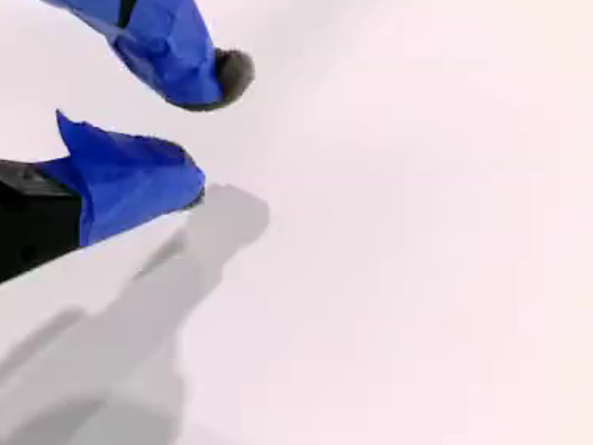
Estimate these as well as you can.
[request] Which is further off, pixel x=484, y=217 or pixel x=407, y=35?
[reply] pixel x=407, y=35
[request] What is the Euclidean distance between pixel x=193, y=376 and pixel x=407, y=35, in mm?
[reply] 100
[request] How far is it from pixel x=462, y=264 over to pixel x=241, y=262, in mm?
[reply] 48
